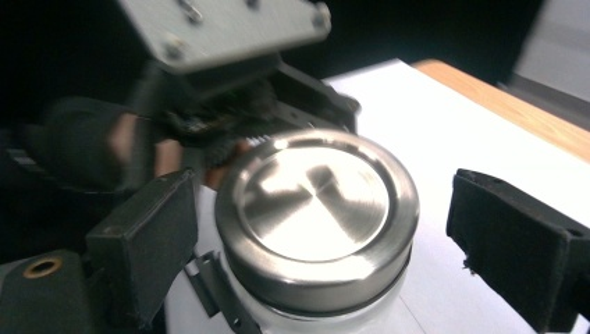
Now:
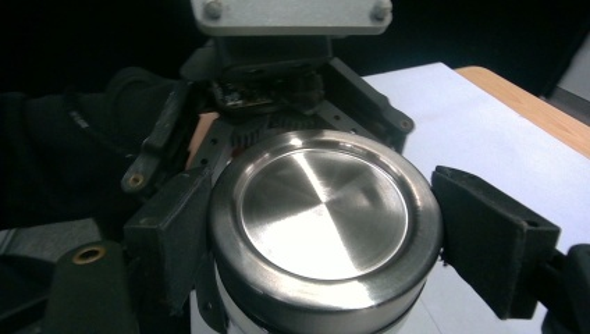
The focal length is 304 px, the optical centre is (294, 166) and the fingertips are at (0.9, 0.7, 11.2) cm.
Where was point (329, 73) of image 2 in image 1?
[277, 77]
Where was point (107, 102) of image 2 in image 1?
[51, 135]
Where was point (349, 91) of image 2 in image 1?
[297, 88]
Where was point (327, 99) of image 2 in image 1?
[279, 100]
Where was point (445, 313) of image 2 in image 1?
[420, 302]
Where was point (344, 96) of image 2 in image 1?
[291, 93]
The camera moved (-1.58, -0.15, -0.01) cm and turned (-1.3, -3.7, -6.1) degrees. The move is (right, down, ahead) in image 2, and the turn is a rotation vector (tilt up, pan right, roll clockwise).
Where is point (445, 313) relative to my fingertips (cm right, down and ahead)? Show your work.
Same point in image 1: (420, 302)
Lens distortion: small, but the parallax is too slight for a reliable depth
Depth ≈ 25.9 cm
Right of the camera ≈ 13.1 cm
Down from the camera ≈ 12.7 cm
From the fingertips = (right, down, depth) - fingertips = (13.1, 12.7, 25.9) - (0.9, 0.7, 11.2) = (12.2, 12.0, 14.7) cm
Would the fingertips close on that exact spot? no
